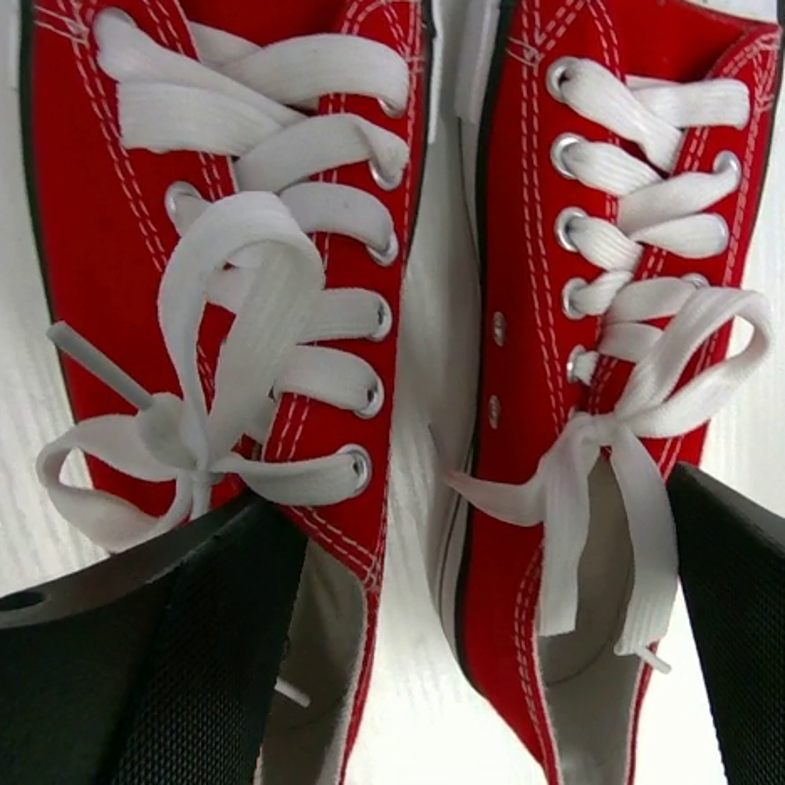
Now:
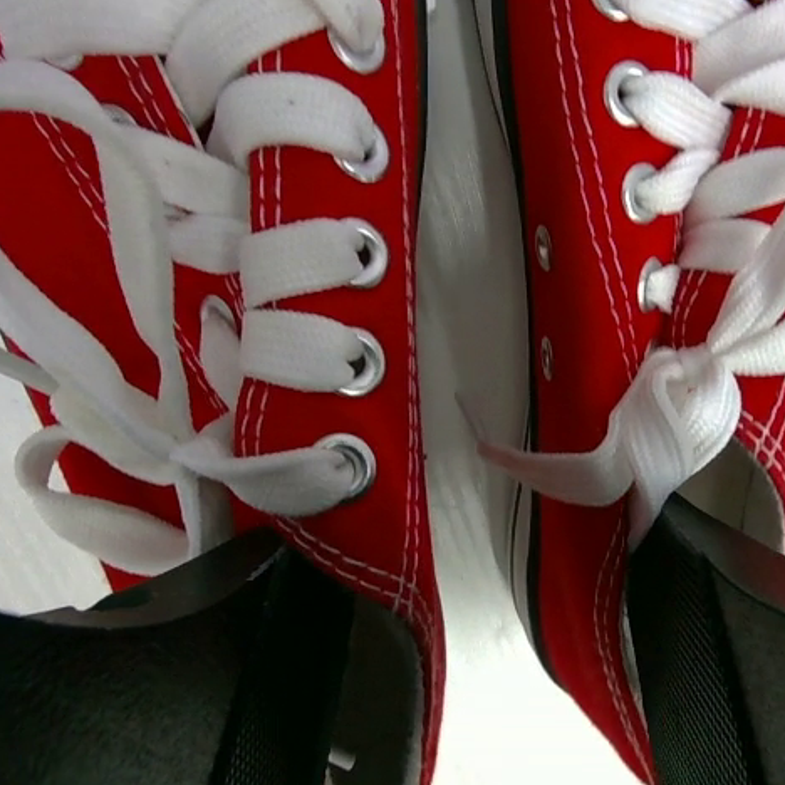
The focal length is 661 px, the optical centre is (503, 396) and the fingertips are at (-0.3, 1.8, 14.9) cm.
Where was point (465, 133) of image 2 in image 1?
[437, 230]
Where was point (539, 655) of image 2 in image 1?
[457, 650]
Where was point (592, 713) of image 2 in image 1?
[498, 701]
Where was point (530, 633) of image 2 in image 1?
[452, 628]
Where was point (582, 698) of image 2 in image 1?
[487, 689]
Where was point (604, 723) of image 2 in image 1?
[508, 709]
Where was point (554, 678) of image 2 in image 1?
[464, 678]
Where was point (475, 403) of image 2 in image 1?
[439, 437]
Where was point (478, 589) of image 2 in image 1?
[406, 602]
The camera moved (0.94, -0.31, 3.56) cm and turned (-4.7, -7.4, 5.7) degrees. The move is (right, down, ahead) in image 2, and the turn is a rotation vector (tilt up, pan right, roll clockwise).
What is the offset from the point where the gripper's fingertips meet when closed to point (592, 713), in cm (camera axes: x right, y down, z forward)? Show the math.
Match in image 1: (498, 701)
Lens distortion: small
With the camera's turn undone = (498, 701) rotated by (4.7, 7.4, -5.7) degrees = (610, 635)
Parallax in y = 635 − 713 = -78 px
Pixels from centre = 635 − 396 = 239 px
Depth = (focal length × move down − pixels from centre × move ahead) / parallax = (661 × (-0.31) − 239 × 3.56) / (-78) = (-204.91 − 850.84) / (-78) = -1055.75 / (-78) = 13.5 cm
Right of the camera = (x − centre x) × depth / focal length = (592 − 503) × 13.5 / 661 = 1.8 cm
Down from the camera = (y − centre y) × depth / focal length = (713 − 396) × 13.5 / 661 = 6.5 cm
From the fingertips = (right, down, depth) − fingertips = (1.8, 6.5, 13.5) − (-0.3, 1.8, 14.9) = (2.1, 4.7, -1.4) cm
Between the fingers? no
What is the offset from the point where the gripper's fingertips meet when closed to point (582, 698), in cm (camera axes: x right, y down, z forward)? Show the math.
Match in image 1: (487, 689)
Lens distortion: small
With the camera's turn undone = (487, 689) rotated by (4.7, 7.4, -5.7) degrees = (598, 624)
Parallax in y = 624 − 698 = -74 px
Pixels from centre = 624 − 396 = 228 px
Depth = (focal length × move down − pixels from centre × move ahead) / parallax = (661 × (-0.31) − 228 × 3.56) / (-74) = (-204.91 − 811.68) / (-74) = -1016.59 / (-74) = 13.7 cm
Right of the camera = (x − centre x) × depth / focal length = (582 − 503) × 13.7 / 661 = 1.6 cm
Down from the camera = (y − centre y) × depth / focal length = (698 − 396) × 13.7 / 661 = 6.3 cm
From the fingertips = (right, down, depth) − fingertips = (1.6, 6.3, 13.7) − (-0.3, 1.8, 14.9) = (1.9, 4.5, -1.2) cm
Between the fingers? no
